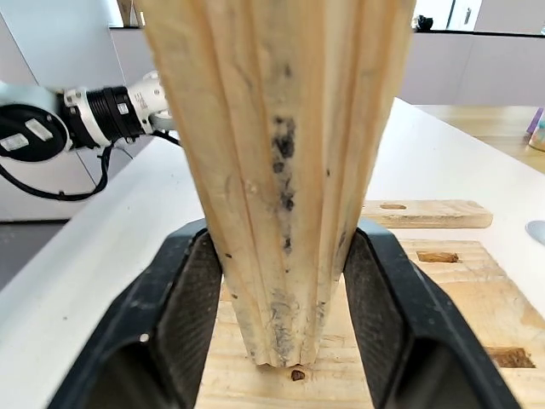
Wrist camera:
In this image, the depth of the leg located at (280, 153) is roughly 2.3 inches.
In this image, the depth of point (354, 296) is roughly 3.1 inches.
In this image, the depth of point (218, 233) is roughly 2.8 inches.
